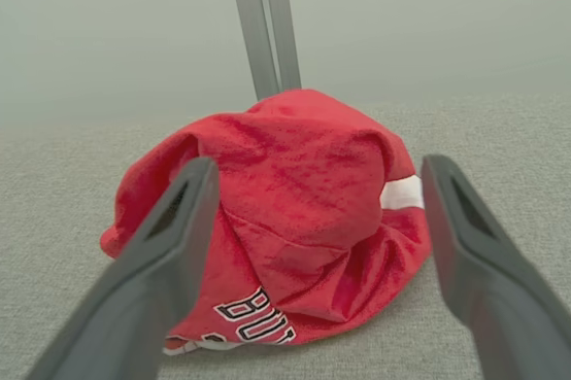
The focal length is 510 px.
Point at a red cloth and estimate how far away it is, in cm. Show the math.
Pixel: (316, 254)
Endpoints: (227, 114), (301, 342)
Span in the image = sqrt((301 - 227)**2 + (342 - 114)**2) = 240 px
Real span ~ 11.3 cm
Distance = focal length * real span / span in the image = 510 * 11.3 / 240 = 24.0 cm
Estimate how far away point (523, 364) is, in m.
0.064
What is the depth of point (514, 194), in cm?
32.2
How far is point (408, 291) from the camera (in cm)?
26.4
